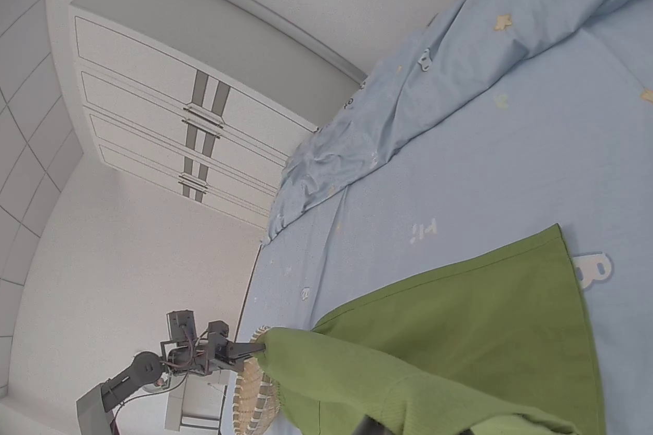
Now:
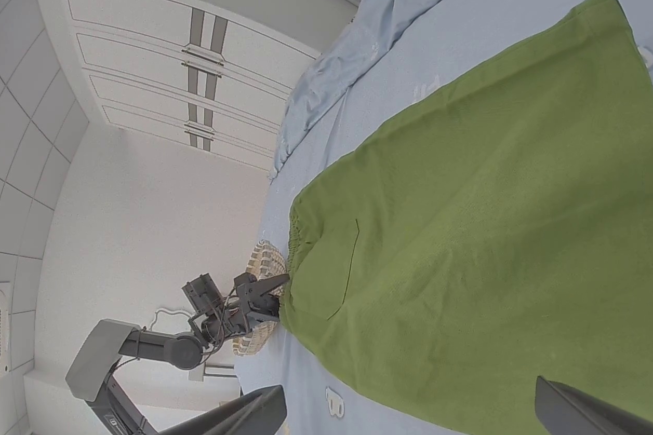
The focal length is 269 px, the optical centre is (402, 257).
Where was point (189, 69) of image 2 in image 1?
[189, 126]
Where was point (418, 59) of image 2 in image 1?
[416, 190]
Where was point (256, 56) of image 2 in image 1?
[255, 124]
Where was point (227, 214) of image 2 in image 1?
[214, 265]
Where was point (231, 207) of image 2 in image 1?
[219, 258]
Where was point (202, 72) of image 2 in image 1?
[201, 131]
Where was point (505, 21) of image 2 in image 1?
[496, 183]
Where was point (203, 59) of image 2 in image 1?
[203, 119]
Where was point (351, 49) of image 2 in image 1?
[351, 151]
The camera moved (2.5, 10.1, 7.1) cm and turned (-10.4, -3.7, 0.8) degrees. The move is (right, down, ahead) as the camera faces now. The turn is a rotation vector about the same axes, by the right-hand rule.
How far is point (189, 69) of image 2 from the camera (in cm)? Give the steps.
Match in image 1: (189, 126)
Lens distortion: too large to triangulate
Depth ≈ 105.2 cm
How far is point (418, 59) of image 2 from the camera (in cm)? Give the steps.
Match in image 1: (416, 190)
Lens distortion: too large to triangulate
Depth ≈ 34.3 cm
